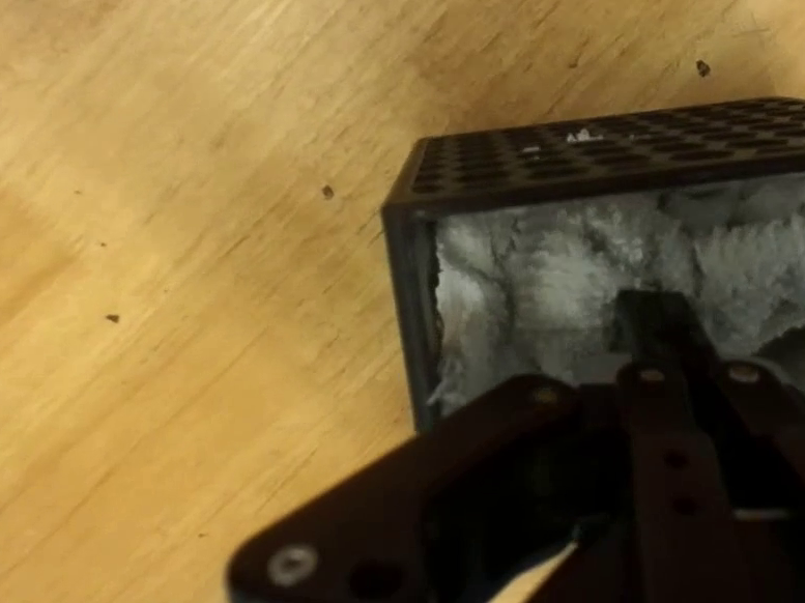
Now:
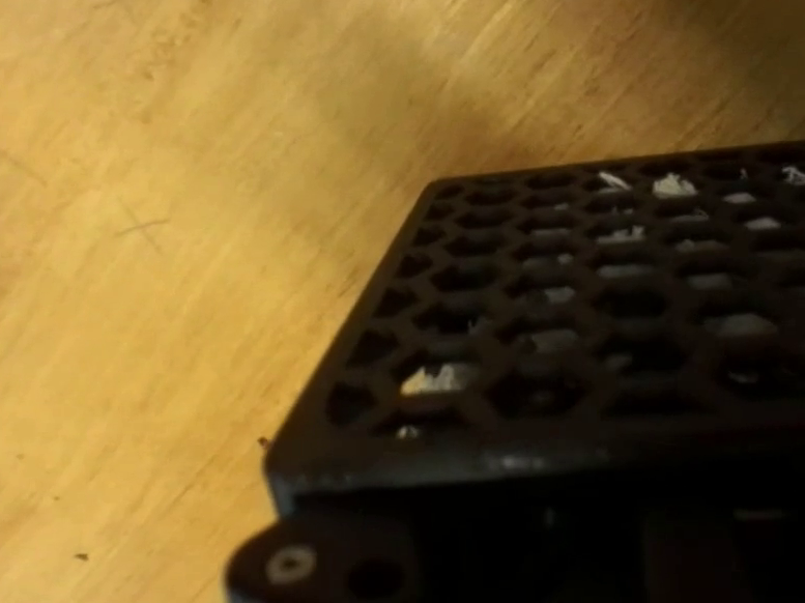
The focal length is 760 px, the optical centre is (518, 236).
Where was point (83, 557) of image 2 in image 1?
[114, 319]
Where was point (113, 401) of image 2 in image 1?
[189, 136]
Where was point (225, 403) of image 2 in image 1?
[300, 146]
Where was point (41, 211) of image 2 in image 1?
out of view
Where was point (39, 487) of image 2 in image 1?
[89, 230]
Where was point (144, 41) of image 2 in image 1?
out of view
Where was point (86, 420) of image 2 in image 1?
[157, 155]
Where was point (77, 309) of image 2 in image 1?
[177, 32]
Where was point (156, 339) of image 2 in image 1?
[248, 71]
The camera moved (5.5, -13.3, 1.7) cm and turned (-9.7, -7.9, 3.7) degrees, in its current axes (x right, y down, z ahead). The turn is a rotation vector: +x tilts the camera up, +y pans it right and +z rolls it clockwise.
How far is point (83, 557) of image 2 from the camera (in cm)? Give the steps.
In image 1: (114, 319)
Lens distortion: small
Without the rotation = (114, 319) rotated by (9.7, 7.9, -3.7) degrees = (244, 210)
Shift in y = 210 − 557 = -347 px
Pixels from centre = 210 − 236 = -26 px
Depth = (focal length × move down − pixels from centre × move ahead) ÷ shift = (760 × (-13.3) − (-26) × 1.7) ÷ (-347) = (-10108 − (-44.2)) ÷ (-347) = -10063.8 ÷ (-347) = 29.0 cm
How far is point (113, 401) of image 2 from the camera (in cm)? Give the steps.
In image 1: (189, 136)
Lens distortion: small
Without the rotation = (189, 136) rotated by (9.7, 7.9, -3.7) degrees = (289, 27)
Shift in y = 27 − 401 = -374 px
Pixels from centre = 27 − 236 = -209 px
Depth = (focal length × move down − pixels from centre × move ahead) ÷ shift = (760 × (-13.3) − (-209) × 1.7) ÷ (-374) = (-10108 − (-355.3)) ÷ (-374) = -9752.7 ÷ (-374) = 26.1 cm
